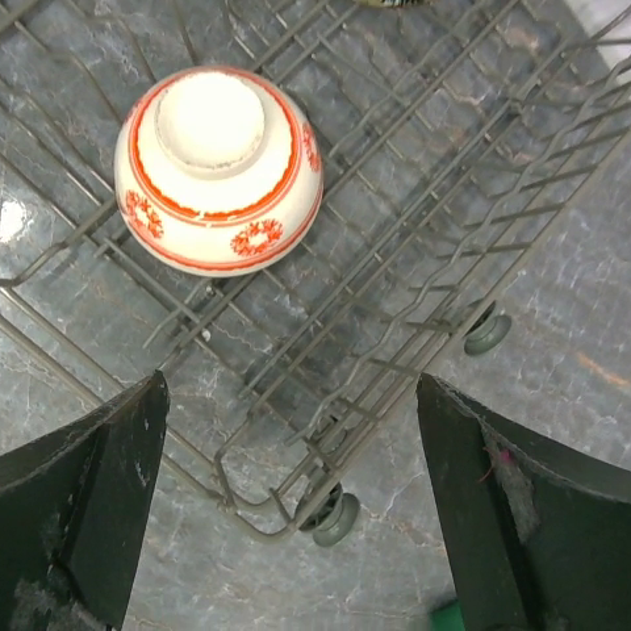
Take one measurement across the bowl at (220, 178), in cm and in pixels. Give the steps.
Physical span ≈ 10.5 cm
Edge pixels: (115, 171), (322, 171)
Span in pixels = 322 - 115 = 207 px
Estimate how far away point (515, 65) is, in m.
0.357
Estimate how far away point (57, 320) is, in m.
0.287
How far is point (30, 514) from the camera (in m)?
0.072
